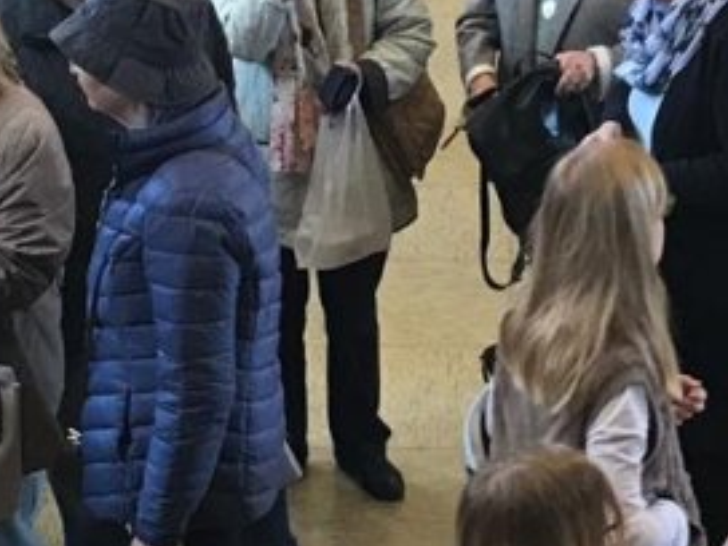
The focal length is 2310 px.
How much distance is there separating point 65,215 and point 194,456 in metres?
0.52

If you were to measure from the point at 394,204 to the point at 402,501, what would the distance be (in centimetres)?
69

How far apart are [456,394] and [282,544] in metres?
1.06

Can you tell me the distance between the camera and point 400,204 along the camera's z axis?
186 inches

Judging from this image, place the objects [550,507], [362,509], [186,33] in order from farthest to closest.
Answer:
[362,509], [186,33], [550,507]

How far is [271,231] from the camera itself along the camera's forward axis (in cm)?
350

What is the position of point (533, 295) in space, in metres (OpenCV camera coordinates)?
(0.26, 0.03, 3.54)

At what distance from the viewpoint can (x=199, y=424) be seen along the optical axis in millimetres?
3359

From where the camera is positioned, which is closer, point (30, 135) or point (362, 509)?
point (30, 135)

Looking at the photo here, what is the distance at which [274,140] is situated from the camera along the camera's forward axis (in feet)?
15.0

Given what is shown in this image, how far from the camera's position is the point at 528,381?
11.4 feet

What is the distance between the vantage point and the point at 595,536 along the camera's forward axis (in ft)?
9.00

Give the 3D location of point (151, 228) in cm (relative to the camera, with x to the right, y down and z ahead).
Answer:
(-31, -6, 331)

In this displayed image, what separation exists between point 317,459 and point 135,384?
5.87 ft

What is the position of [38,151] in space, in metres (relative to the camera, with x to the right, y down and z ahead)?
(-0.52, -0.19, 3.64)

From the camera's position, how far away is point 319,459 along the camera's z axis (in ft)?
17.0

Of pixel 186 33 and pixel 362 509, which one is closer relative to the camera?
pixel 186 33

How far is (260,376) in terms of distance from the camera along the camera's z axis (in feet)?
11.5

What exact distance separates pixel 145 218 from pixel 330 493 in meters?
1.81

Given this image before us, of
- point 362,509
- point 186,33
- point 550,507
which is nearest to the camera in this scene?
point 550,507

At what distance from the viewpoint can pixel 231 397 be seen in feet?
11.2

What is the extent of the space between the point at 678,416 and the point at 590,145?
1.51ft
